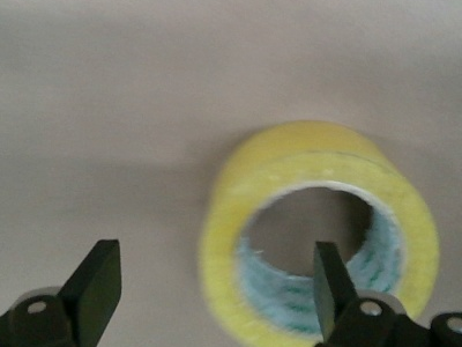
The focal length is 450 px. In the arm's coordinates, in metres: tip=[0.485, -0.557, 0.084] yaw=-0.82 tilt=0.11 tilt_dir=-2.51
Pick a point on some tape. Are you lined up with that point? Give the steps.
Tape: pixel (261, 304)
Spot straight below the gripper: (220, 239)
Gap right in the picture ~ 0.016 m
Gap up in the picture ~ -0.041 m
Picture right, in the arm's axes = (cos(yaw), sin(yaw)) = (cos(-0.82), sin(-0.82)) = (0.682, -0.731)
Picture up, in the arm's axes = (-sin(yaw), cos(yaw)) = (0.731, 0.682)
Move = gap right * picture right + gap up * picture up = 0.016 * (0.682, -0.731) + (-0.041) * (0.731, 0.682) = (-0.019, -0.040) m
Target = tip + move = (0.485, -0.557) + (-0.019, -0.040) = (0.466, -0.597) m
Distance to move = sqrt((-0.019)**2 + (-0.040)**2) = 0.044 m
Lined up (within 0.02 m)? 0.044 >= 0.02, so no
